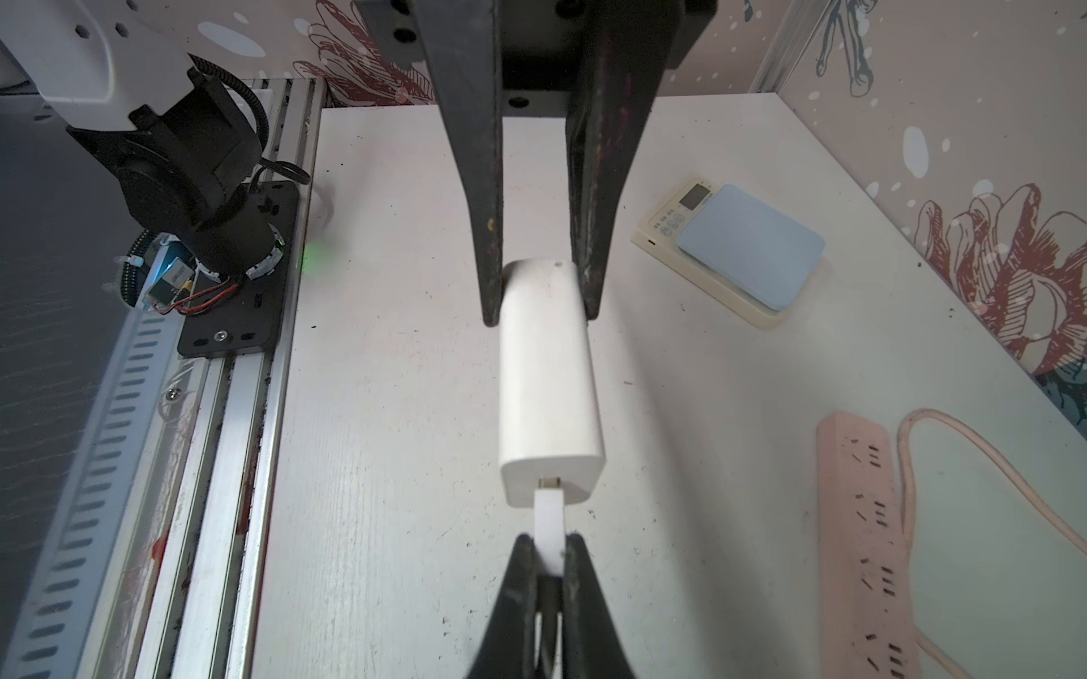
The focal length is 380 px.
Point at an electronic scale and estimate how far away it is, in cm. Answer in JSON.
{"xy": [728, 246], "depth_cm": 39.9}
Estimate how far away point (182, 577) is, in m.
0.252
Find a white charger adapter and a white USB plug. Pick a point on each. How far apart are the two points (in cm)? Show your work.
White charger adapter: pixel (550, 400), depth ≈ 9.3 cm
White USB plug: pixel (550, 518), depth ≈ 9.3 cm
Difference in the image plane ≈ 2.7 cm
Depth difference = 9.3 - 9.3 = 0.0 cm
Total distance = sqrt(difference in the image plane^2 + depth difference^2) = sqrt(2.7^2 + 0.0^2) = 2.7 cm
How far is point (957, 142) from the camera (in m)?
0.463
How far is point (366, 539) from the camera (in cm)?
26.7
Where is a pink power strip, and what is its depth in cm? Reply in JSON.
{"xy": [864, 528], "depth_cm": 27.3}
